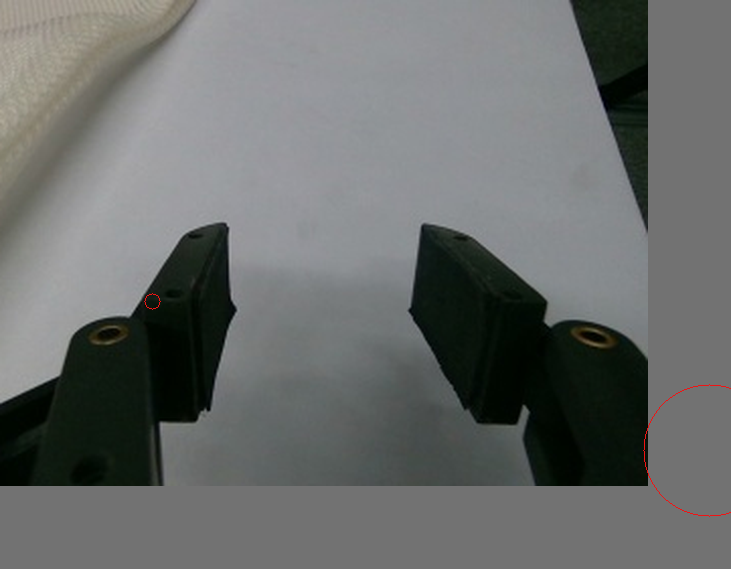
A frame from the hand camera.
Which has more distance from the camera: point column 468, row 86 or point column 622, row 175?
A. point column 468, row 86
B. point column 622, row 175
A
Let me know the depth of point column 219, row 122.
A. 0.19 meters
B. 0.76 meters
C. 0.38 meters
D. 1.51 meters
A
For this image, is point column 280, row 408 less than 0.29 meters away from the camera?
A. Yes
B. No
A
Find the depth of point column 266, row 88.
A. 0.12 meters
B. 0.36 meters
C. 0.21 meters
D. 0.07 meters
C
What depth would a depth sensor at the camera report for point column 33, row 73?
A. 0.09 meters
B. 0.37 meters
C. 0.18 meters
C
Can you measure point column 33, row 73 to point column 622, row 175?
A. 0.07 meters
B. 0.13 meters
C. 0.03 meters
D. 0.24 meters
D
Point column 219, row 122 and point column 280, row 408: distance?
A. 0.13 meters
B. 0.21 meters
A
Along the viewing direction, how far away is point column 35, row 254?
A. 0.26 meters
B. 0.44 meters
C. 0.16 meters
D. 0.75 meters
C
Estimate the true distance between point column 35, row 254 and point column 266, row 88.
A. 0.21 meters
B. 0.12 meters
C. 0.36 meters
B
